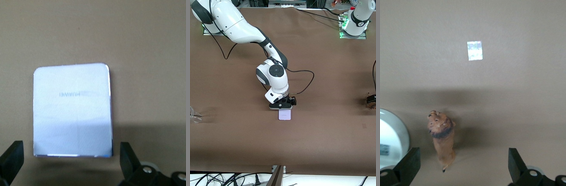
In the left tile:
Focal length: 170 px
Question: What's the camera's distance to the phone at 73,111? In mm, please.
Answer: It's about 155 mm away.

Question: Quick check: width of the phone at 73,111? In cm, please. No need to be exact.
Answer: roughly 8 cm

